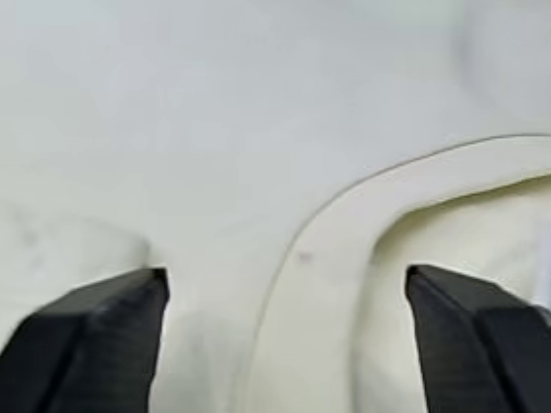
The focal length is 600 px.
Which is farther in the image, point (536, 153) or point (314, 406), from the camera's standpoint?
point (536, 153)

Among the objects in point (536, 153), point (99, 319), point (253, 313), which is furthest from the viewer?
point (536, 153)

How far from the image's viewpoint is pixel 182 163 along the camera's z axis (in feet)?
0.531

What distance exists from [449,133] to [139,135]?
3.41 inches

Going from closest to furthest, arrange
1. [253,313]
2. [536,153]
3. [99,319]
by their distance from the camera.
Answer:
1. [99,319]
2. [253,313]
3. [536,153]

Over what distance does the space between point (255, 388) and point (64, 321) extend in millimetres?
40

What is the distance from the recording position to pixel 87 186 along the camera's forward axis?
0.154 m

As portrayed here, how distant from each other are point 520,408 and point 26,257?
0.353ft

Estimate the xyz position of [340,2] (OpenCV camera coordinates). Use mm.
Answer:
(25, -76, 233)

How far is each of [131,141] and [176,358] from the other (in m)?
0.079

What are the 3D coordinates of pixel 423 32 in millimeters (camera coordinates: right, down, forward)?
(54, -62, 220)

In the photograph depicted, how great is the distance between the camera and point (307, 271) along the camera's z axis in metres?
0.123

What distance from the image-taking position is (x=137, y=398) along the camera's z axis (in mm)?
80

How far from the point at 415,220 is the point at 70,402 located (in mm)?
96

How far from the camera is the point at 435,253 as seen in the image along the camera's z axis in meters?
0.131

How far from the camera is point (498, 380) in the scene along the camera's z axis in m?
0.061

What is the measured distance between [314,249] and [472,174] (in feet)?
0.165

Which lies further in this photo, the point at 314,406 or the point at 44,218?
the point at 44,218

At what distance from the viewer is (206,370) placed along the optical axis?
0.106m

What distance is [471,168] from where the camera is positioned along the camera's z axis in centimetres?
15.3

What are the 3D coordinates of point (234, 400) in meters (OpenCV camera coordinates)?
(-0.007, 0.033, 0.100)

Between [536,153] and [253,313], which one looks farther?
[536,153]

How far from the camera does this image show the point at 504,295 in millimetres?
75
